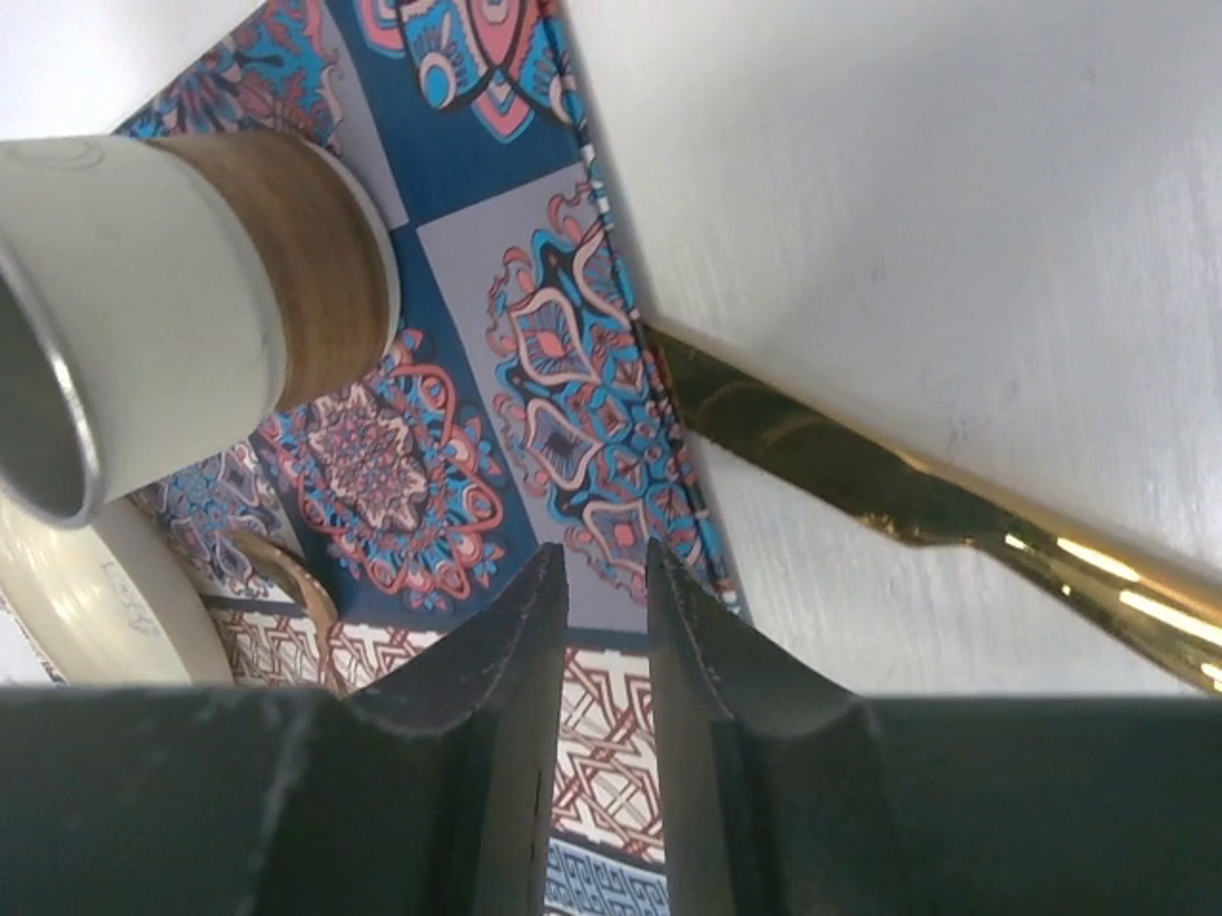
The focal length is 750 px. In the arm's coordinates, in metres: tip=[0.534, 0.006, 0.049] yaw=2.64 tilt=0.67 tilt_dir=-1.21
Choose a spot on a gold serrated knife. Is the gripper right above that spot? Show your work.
Gold serrated knife: at (1148, 596)
Going straight down, the gripper lands at: (677, 491)
Gap right in the picture ≈ 0.092 m
Gap up in the picture ≈ 0.004 m
Picture right, in the arm's axes = (cos(yaw), sin(yaw)) = (cos(2.64), sin(2.64)) = (-0.877, 0.481)
Picture up, in the arm's axes = (-sin(yaw), cos(yaw)) = (-0.481, -0.877)
Move = gap right × picture right + gap up × picture up = 0.092 × (-0.877, 0.481) + 0.004 × (-0.481, -0.877) = (-0.083, 0.041) m
Goal = tip + move = (0.534, 0.006) + (-0.083, 0.041) = (0.451, 0.047) m
Length of the move = √((-0.083)² + 0.041²) = 0.093 m
Lined up (within 0.02 m)? 0.093 ≥ 0.02, so no
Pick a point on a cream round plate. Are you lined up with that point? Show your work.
Cream round plate: at (100, 592)
Going straight down, the gripper lands at: (677, 491)
Gap right in the picture ≈ -0.353 m
Gap up in the picture ≈ -0.164 m
Picture right, in the arm's axes = (cos(yaw), sin(yaw)) = (cos(2.64), sin(2.64)) = (-0.877, 0.481)
Picture up, in the arm's axes = (-sin(yaw), cos(yaw)) = (-0.481, -0.877)
Move = gap right × picture right + gap up × picture up = -0.353 × (-0.877, 0.481) + (-0.164) × (-0.481, -0.877) = (0.388, -0.026) m
Goal = tip + move = (0.534, 0.006) + (0.388, -0.026) = (0.922, -0.020) m
Length of the move = √(0.388² + (-0.026)²) = 0.389 m
Lined up (within 0.02 m)? 0.389 ≥ 0.02, so no
